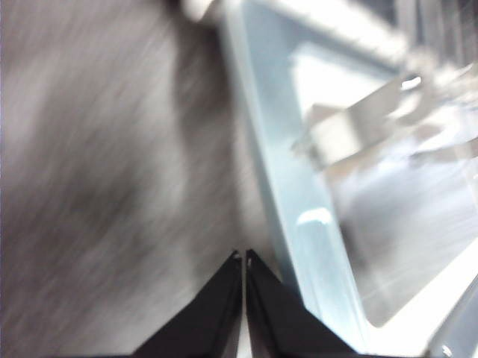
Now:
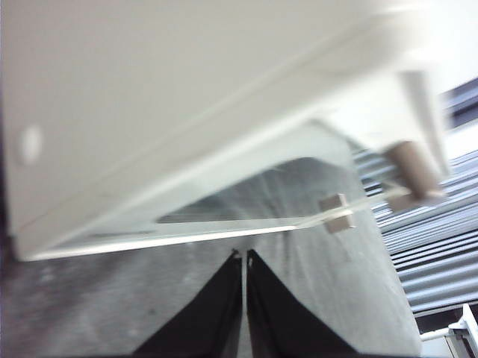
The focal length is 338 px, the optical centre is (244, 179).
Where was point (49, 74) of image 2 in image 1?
out of view
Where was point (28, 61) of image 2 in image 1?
out of view
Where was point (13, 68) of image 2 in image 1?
out of view
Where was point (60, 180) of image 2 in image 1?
out of view
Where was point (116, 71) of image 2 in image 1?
out of view
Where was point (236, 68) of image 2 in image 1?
out of view
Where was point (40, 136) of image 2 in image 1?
out of view
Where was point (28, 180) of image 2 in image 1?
out of view
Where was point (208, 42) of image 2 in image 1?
out of view
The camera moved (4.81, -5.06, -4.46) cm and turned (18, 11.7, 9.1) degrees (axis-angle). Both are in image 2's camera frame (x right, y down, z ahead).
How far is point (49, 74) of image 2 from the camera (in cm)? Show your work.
Same point in image 1: out of view, so can't triangulate
Depth by eye ≈ 15.2 cm
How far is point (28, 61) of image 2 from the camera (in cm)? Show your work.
Same point in image 1: out of view, so can't triangulate
Depth by eye ≈ 16.4 cm
